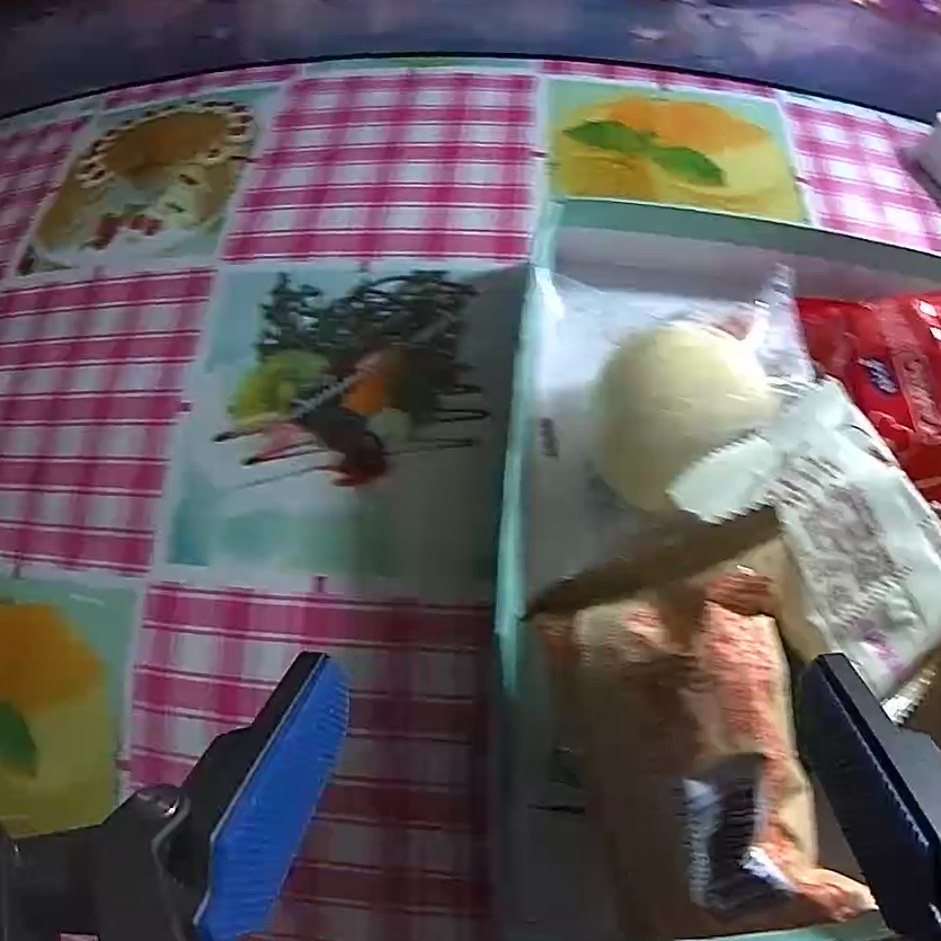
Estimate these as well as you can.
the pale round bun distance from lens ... 0.184 meters.
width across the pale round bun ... 0.055 meters.
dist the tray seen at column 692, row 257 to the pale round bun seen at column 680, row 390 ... 0.079 meters.
